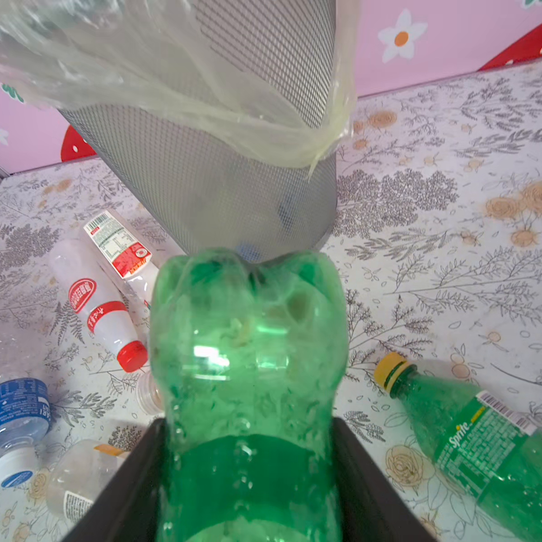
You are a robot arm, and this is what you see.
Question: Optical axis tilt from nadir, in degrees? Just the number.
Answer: 35

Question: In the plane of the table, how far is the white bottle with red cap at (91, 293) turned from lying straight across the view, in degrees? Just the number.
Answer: 48

